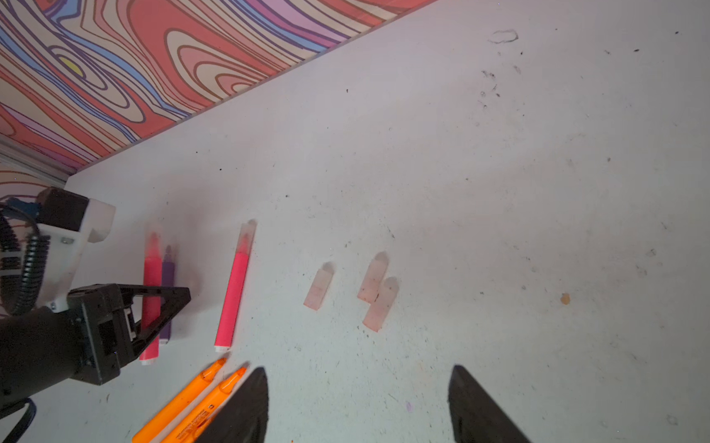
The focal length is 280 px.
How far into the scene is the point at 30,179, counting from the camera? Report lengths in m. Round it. 0.57
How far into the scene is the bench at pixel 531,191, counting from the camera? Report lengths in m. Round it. 0.24
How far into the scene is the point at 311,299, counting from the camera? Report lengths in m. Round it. 0.27
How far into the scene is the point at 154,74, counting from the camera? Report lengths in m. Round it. 0.47
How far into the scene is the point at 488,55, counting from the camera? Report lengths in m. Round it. 0.32
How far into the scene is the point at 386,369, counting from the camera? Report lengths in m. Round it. 0.23
